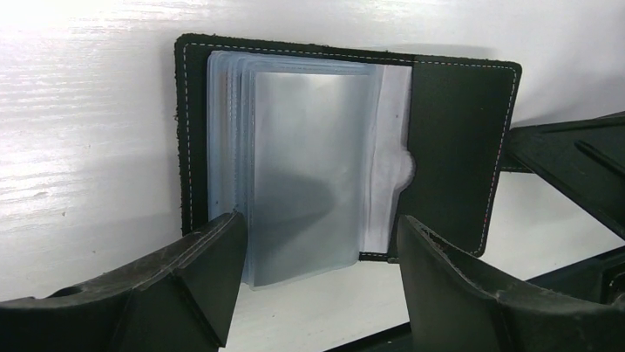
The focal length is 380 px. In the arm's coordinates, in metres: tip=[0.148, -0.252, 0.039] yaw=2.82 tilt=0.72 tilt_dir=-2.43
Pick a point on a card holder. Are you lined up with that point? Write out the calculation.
Card holder: pixel (464, 87)
Spot straight below the gripper: (308, 209)
Gap right in the picture ≈ 0.077 m
Gap up in the picture ≈ 0.049 m
Picture right, in the arm's axes = (cos(yaw), sin(yaw)) = (cos(2.82), sin(2.82)) = (-0.949, 0.316)
Picture up, in the arm's axes = (-sin(yaw), cos(yaw)) = (-0.316, -0.949)
Move = gap right * picture right + gap up * picture up = 0.077 * (-0.949, 0.316) + 0.049 * (-0.316, -0.949) = (-0.089, -0.022) m
Target = tip + move = (0.148, -0.252) + (-0.089, -0.022) = (0.059, -0.274) m
Distance to move = sqrt((-0.089)^2 + (-0.022)^2) = 0.092 m
Lined up (within 0.02 m)? 0.092 >= 0.02, so no
